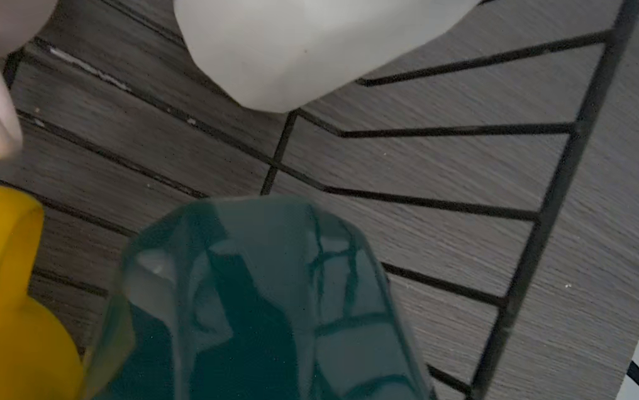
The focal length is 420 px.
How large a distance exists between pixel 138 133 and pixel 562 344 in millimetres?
315

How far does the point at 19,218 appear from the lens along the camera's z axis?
9.4cm

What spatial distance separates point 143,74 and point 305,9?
10.9cm

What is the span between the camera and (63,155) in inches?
6.89

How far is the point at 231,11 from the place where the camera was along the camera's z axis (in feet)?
0.438

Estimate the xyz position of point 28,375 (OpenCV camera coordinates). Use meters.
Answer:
(-0.070, 0.039, 0.089)

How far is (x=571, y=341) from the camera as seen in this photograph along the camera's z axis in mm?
326

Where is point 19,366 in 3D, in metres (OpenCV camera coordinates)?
(-0.072, 0.037, 0.088)

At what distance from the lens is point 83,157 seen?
179 mm

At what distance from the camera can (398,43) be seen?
0.401 feet

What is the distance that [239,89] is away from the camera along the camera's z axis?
16.9 cm

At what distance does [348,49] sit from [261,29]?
2.6 centimetres

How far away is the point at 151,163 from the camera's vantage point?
0.192m

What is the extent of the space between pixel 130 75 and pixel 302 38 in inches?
4.08

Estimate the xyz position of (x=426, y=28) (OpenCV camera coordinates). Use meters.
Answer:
(0.025, -0.039, 0.119)

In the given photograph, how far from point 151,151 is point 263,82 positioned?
0.069 m
